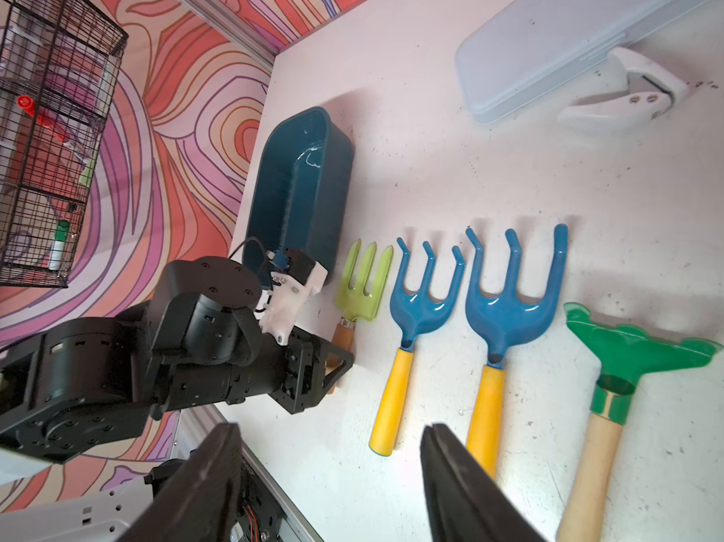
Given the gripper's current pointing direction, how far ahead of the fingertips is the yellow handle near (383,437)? 14.8 cm from the fingertips.
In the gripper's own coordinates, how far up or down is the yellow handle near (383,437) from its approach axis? Move the gripper 20.1 cm down.
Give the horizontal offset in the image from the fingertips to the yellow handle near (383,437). It comes to 4.7 cm to the right.
